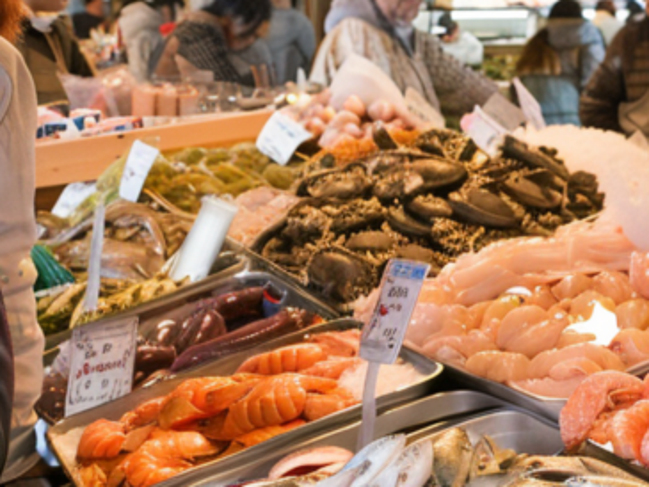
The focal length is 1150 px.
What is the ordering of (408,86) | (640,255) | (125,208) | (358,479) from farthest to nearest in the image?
(408,86)
(125,208)
(640,255)
(358,479)

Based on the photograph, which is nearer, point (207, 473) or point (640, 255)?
point (207, 473)

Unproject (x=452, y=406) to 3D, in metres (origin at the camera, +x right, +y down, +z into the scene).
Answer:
(0.26, 0.33, 2.36)

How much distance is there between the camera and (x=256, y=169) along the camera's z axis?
16.5 feet

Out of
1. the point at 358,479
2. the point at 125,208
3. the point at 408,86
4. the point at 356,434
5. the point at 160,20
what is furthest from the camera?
the point at 160,20

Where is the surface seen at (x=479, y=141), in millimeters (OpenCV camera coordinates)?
(534, -353, 3957)

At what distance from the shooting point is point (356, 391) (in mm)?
2500

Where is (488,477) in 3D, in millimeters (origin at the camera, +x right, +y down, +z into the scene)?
(255, 362, 1801)

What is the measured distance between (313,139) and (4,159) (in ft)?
8.66

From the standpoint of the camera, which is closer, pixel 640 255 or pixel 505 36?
pixel 640 255

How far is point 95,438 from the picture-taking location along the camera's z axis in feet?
8.08

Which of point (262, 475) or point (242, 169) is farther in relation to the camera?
point (242, 169)

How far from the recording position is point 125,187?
3672 mm

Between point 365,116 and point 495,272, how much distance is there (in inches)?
81.7

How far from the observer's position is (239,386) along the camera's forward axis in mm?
2563

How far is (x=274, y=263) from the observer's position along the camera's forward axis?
3.54 metres

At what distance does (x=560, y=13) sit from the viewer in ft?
25.9

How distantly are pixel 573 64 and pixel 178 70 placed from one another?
275 centimetres

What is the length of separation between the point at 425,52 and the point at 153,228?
2.40m

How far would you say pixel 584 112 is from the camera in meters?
5.83

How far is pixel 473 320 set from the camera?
8.80 ft

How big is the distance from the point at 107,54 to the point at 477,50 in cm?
430

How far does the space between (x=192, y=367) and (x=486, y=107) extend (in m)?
1.92
